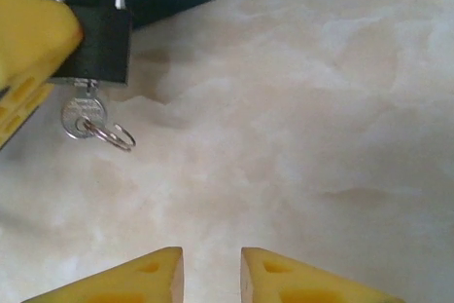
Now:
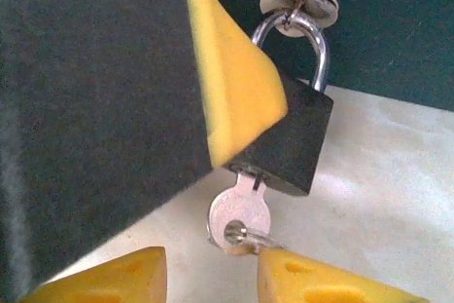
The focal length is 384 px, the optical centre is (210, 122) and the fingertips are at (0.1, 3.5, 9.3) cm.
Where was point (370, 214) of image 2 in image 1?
[250, 93]
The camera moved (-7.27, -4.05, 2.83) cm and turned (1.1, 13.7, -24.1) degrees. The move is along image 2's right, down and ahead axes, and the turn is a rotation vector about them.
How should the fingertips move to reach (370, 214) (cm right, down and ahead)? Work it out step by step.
In image 1: (250, 93)
Lens distortion: small
Corrected for the turn = (250, 93) rotated by (-1.1, -13.7, 24.1) degrees = (167, 100)
Shift in x = 167 - 370 = -203 px
Pixels from centre = 167 - 210 = -43 px
Depth = (focal length * move right - pixels from centre * move ahead) / shift = (384 * (-7.27) - (-43) * 2.83) / (-203) = (-2791.68 - (-121.69)) / (-203) = -2669.99 / (-203) = 13.2 cm
Right of the camera = (x - centre x) * depth / focal length = (370 - 210) * 13.2 / 384 = 5.5 cm
Down from the camera = (y - centre y) * depth / focal length = (214 - 122) * 13.2 / 384 = 3.2 cm
Offset = (right, down, depth) - fingertips = (5.5, 3.2, 13.2) - (0.1, 3.5, 9.3) = (5.4, -0.3, 3.9) cm
Between the fingers? no
